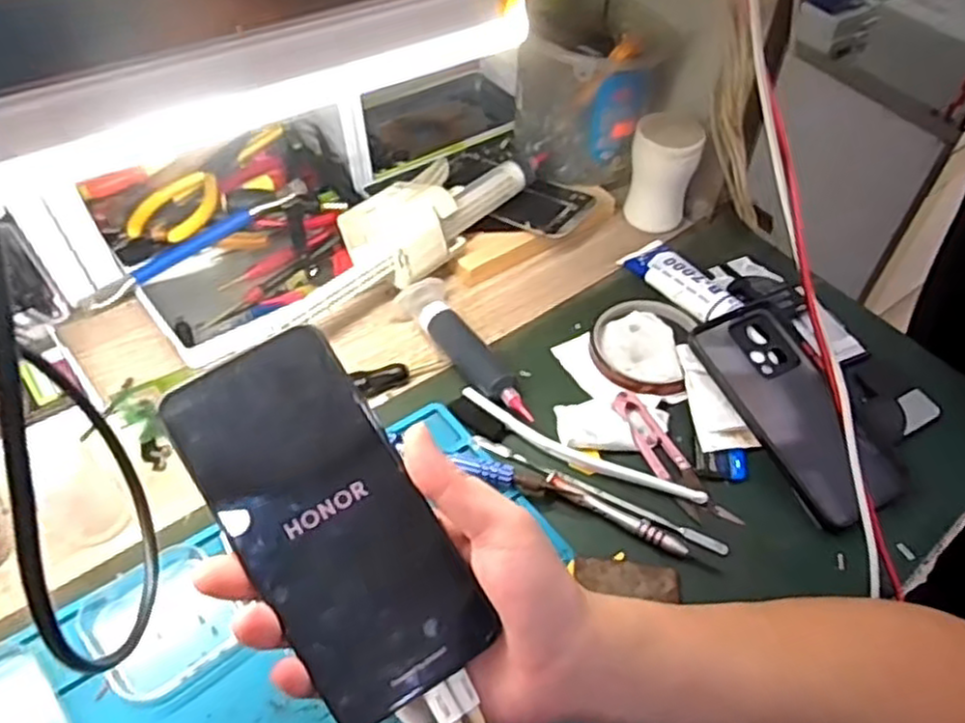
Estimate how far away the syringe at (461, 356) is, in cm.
49.2
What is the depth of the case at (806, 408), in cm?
48.8
